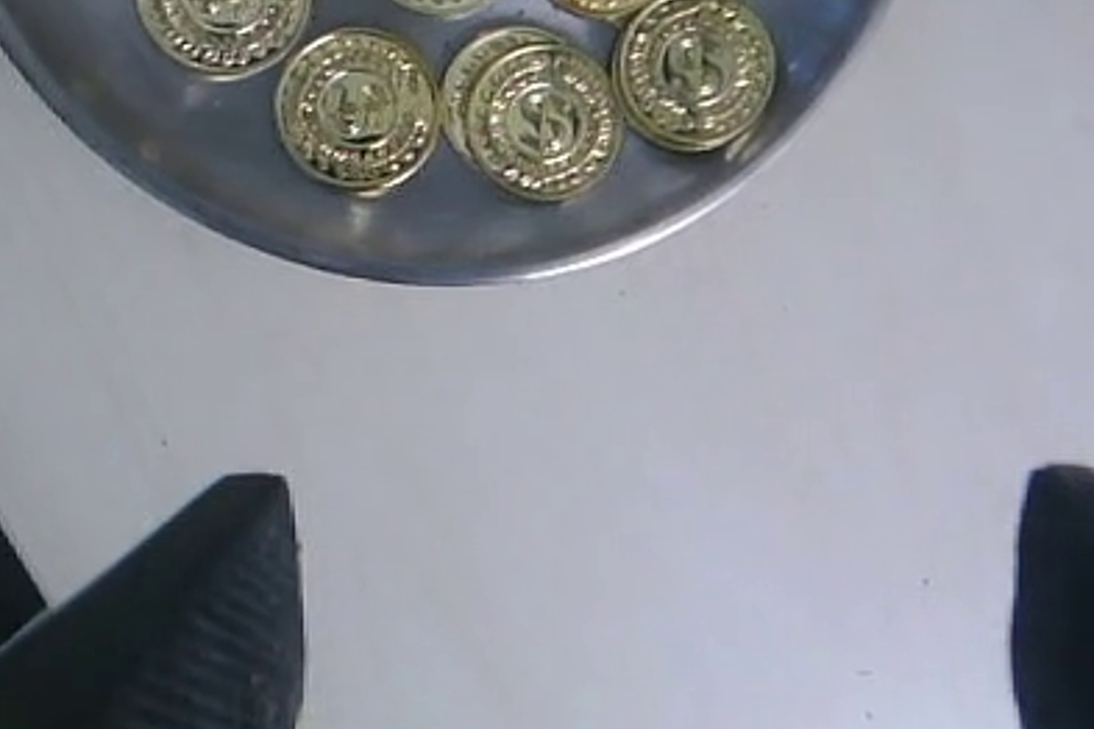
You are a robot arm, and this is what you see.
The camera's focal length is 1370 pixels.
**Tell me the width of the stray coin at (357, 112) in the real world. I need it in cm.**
roughly 3.3 centimetres

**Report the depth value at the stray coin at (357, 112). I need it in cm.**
roughly 29.0 centimetres

